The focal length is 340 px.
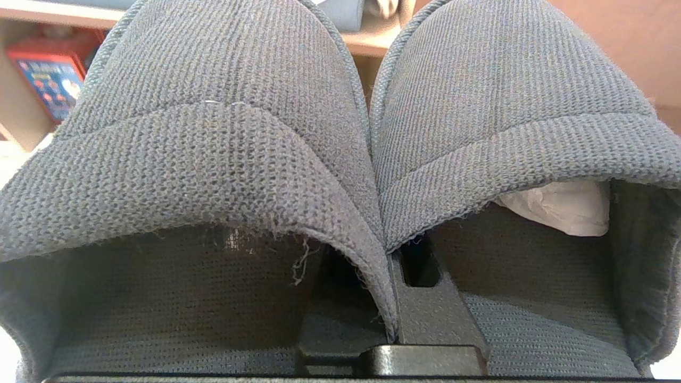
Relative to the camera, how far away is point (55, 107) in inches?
30.58

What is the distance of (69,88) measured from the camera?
2.425 feet

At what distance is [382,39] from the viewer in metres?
0.54
